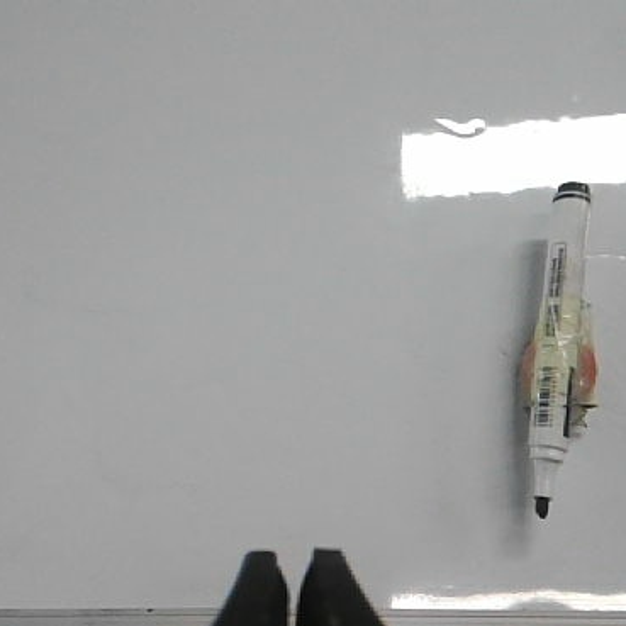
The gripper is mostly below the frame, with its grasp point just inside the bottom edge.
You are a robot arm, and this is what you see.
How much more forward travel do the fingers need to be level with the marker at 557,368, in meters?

around 0.201 meters

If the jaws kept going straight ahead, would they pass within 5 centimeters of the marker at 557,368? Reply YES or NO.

NO

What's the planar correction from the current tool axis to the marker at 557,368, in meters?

0.104 meters to the right and 0.039 meters down

